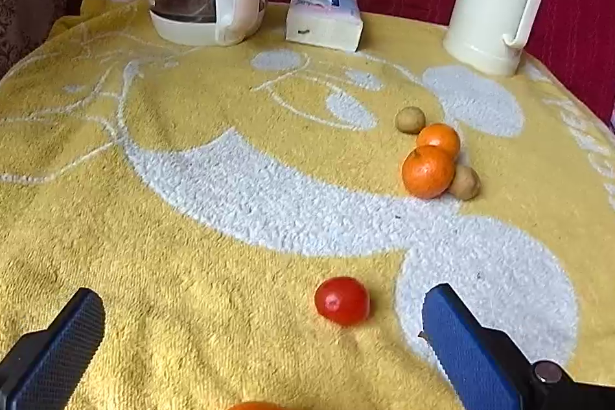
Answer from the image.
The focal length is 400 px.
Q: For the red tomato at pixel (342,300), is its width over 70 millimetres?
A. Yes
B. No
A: B.
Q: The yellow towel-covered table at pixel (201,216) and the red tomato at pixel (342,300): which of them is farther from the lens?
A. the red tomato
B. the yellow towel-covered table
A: B.
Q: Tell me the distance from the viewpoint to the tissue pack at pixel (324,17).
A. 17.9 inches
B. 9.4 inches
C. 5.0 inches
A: A.
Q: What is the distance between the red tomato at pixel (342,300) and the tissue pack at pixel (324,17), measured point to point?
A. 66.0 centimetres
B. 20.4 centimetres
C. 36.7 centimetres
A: C.
